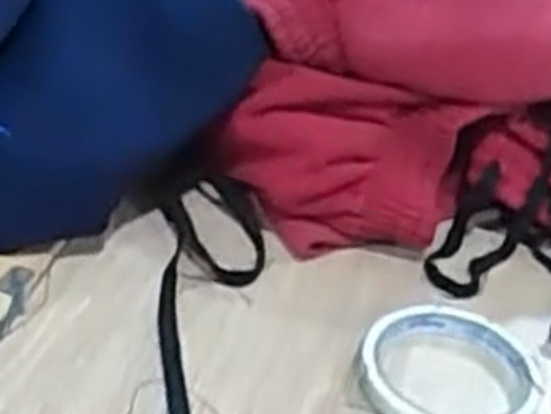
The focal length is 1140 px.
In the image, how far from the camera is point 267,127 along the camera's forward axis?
69.1 cm

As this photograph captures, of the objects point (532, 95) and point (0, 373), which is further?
point (532, 95)

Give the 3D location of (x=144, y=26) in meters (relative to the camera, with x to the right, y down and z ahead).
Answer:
(-0.083, -0.114, 0.718)

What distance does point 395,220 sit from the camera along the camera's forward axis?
0.685m

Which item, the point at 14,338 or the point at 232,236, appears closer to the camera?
the point at 14,338

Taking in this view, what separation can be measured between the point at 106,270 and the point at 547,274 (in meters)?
0.268

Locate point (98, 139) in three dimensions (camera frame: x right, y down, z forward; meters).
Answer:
(-0.108, -0.041, 0.689)

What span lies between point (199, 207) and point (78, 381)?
176mm

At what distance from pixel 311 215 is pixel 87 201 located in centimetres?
13.5

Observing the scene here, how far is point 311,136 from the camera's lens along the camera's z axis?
0.685 metres

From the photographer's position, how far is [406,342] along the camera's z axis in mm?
638

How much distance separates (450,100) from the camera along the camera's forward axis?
693 millimetres

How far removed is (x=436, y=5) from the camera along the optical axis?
696 mm

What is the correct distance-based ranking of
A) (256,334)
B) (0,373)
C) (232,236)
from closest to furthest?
(0,373), (256,334), (232,236)

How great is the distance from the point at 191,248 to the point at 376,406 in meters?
0.154

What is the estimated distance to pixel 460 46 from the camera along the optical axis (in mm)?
679

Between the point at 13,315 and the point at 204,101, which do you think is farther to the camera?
the point at 204,101

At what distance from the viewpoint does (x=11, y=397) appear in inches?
22.41

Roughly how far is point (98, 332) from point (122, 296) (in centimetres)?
4.1

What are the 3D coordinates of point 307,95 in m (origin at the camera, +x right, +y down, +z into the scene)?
(0.019, -0.067, 0.695)

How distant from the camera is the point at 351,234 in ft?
2.268

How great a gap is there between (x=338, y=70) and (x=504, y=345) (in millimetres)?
188

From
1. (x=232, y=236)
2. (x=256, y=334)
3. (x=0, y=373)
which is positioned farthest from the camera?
(x=232, y=236)
